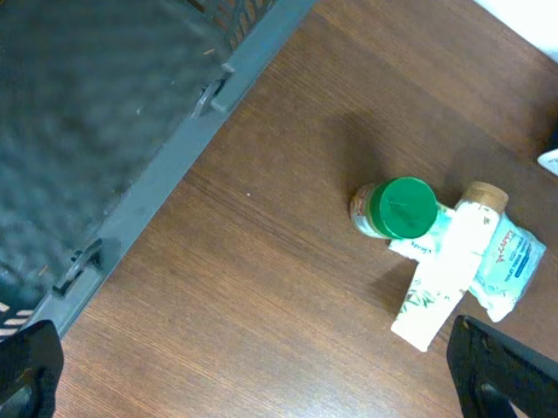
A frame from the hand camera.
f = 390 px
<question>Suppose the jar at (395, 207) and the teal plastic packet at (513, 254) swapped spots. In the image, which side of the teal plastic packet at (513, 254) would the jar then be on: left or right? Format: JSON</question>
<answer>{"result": "right"}</answer>
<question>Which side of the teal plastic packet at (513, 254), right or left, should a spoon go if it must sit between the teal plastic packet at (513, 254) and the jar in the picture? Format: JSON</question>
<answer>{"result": "left"}</answer>
